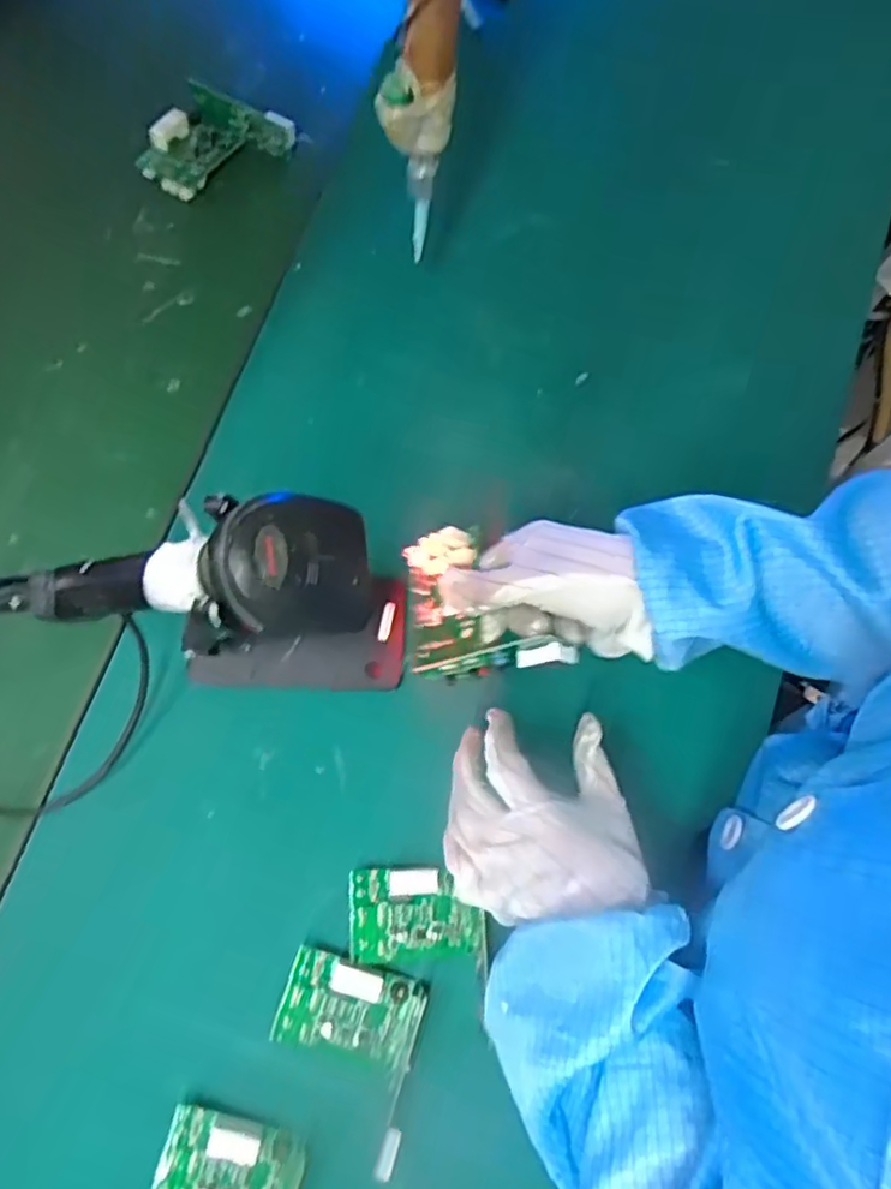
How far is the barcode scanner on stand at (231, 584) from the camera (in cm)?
44.3
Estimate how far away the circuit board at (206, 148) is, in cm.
64.4
